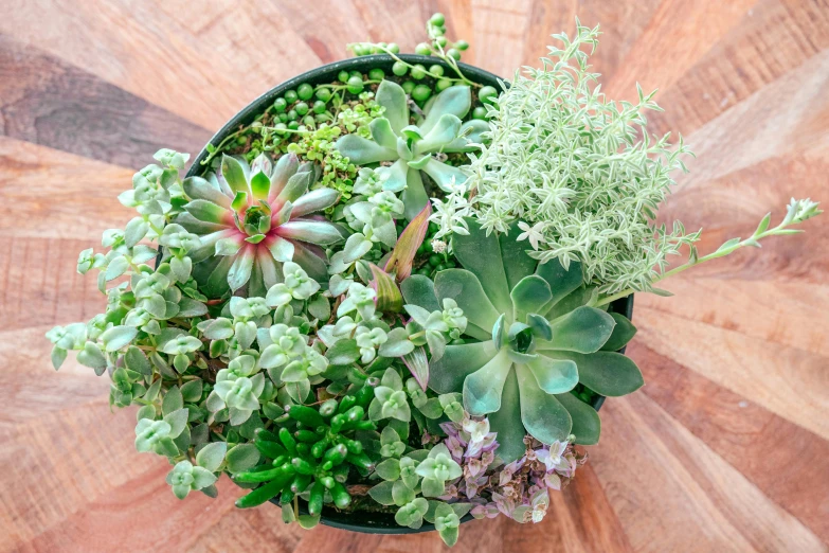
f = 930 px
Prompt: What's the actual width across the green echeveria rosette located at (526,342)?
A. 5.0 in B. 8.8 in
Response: A. 5.0 in

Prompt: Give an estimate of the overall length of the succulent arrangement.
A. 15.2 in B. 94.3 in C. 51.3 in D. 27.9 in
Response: A. 15.2 in

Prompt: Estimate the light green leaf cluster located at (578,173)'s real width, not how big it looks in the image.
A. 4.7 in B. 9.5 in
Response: A. 4.7 in

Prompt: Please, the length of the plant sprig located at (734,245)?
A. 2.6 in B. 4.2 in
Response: B. 4.2 in

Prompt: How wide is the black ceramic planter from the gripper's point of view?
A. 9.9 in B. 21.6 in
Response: A. 9.9 in

